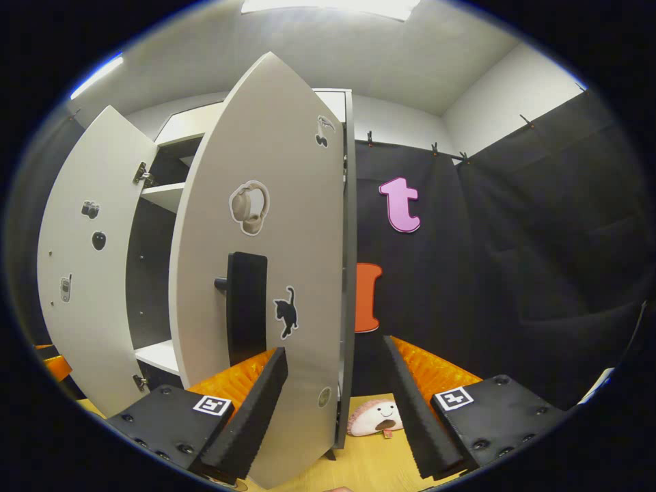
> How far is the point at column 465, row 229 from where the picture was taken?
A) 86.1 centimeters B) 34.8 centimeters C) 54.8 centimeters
A) 86.1 centimeters
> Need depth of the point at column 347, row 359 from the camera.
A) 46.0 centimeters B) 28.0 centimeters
B) 28.0 centimeters
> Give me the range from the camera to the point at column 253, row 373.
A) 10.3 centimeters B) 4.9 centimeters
A) 10.3 centimeters
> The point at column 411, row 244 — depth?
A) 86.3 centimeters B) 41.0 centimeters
A) 86.3 centimeters
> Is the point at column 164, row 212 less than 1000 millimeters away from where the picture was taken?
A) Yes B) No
A) Yes
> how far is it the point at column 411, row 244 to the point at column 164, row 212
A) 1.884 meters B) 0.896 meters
B) 0.896 meters
